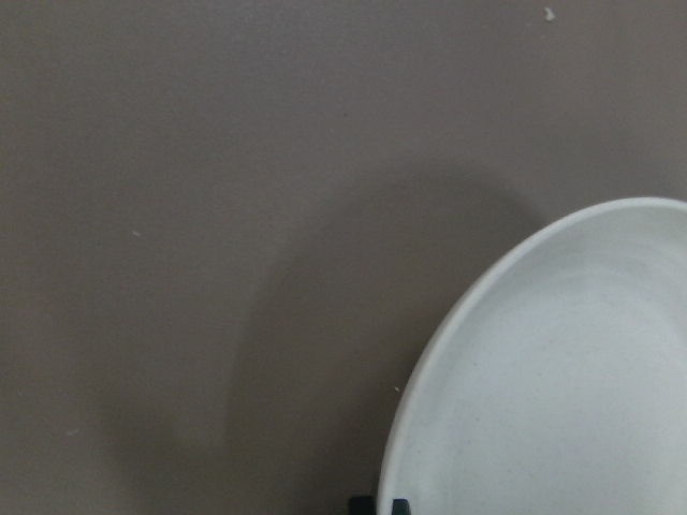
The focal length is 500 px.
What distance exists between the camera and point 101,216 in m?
0.140

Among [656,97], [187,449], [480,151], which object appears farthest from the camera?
[656,97]

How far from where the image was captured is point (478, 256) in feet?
0.667

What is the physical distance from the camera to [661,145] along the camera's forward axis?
0.862ft

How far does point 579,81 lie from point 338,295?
0.159 m

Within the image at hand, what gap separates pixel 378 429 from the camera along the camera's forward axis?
181 millimetres

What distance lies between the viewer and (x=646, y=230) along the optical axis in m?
0.185

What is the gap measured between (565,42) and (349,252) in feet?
0.489

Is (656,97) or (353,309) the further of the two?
(656,97)

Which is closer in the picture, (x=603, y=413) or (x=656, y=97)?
(x=603, y=413)

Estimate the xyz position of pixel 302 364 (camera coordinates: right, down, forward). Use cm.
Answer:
(-1.4, 3.5, 16.7)

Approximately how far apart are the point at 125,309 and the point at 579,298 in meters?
0.156

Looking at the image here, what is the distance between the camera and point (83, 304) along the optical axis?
13.8 centimetres

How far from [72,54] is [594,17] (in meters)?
0.228

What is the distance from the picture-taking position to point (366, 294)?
17.9 centimetres

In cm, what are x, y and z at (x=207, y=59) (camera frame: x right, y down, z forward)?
(-4.2, -6.2, 15.4)

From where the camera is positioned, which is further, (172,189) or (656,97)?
(656,97)

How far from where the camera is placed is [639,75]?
255 mm

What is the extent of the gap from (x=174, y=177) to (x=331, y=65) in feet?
0.221

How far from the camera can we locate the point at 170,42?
0.489 feet

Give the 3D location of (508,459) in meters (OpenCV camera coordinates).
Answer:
(0.058, 0.070, 0.176)

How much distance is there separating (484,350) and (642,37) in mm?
200

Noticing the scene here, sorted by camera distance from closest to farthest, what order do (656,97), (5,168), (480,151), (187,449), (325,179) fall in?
(5,168), (187,449), (325,179), (480,151), (656,97)
